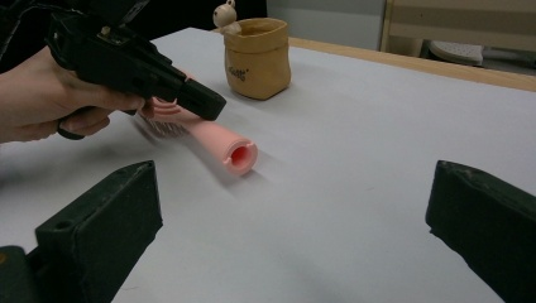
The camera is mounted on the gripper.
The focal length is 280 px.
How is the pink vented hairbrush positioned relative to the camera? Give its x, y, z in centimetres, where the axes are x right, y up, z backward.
(-3.0, 0.4, -21.8)
